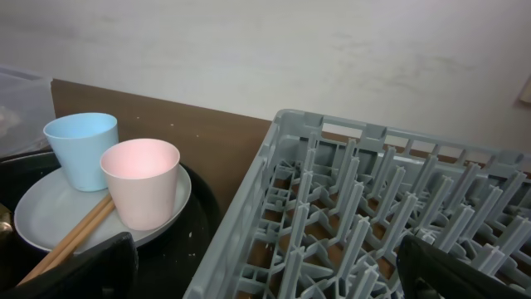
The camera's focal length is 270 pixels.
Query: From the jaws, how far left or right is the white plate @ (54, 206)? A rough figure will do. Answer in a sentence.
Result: The lateral shift required before the jaws line up with the white plate is 25 centimeters left.
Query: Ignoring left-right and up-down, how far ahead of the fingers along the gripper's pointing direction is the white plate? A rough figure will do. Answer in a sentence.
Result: Looking down the gripper's axis, the fingertips are behind the white plate by 19 centimeters.
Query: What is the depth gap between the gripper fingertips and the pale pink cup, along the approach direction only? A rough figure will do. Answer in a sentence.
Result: Ignoring sideways offset, the pale pink cup is ahead of the fingertips along the gripper's axis by 21 centimeters.
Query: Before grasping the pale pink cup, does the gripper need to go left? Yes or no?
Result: yes
